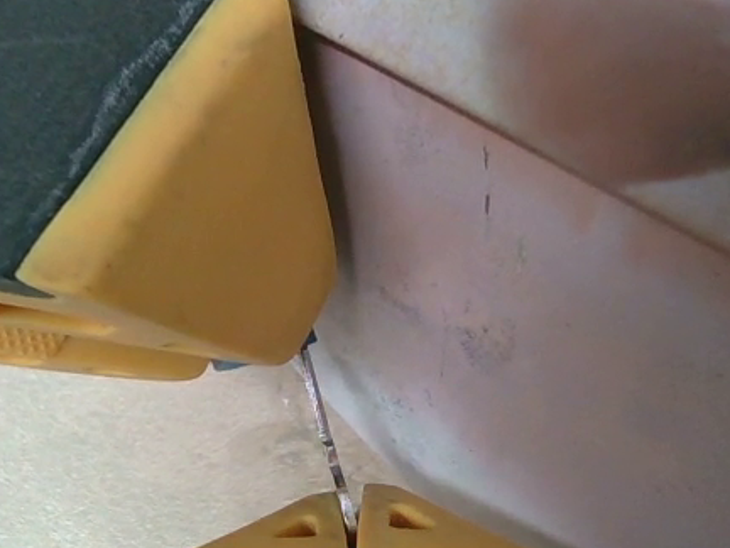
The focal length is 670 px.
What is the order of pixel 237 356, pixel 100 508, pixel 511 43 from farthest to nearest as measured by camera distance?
pixel 100 508 > pixel 237 356 > pixel 511 43

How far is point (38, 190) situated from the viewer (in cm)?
5.1

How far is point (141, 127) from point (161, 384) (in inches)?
5.46

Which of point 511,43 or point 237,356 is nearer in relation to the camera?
point 511,43

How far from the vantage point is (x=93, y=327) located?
0.213ft

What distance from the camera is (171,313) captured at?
6.2 centimetres

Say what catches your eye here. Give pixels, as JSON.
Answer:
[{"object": "key", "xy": [321, 425]}, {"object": "padlock", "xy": [225, 364]}]

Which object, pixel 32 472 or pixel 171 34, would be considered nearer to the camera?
pixel 171 34

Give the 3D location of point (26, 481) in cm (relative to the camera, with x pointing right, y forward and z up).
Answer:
(-8.7, 16.7, -5.3)

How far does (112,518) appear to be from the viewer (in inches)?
6.41

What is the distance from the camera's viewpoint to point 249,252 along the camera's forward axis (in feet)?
0.231

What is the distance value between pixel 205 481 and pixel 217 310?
0.374ft

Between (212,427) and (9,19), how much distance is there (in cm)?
14.0

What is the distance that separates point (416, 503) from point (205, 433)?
0.333ft

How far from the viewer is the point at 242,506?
16.5 cm

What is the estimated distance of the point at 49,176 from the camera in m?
0.051

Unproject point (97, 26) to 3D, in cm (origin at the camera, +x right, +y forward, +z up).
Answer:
(-2.2, 5.3, 2.0)

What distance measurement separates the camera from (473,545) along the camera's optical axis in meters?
0.075
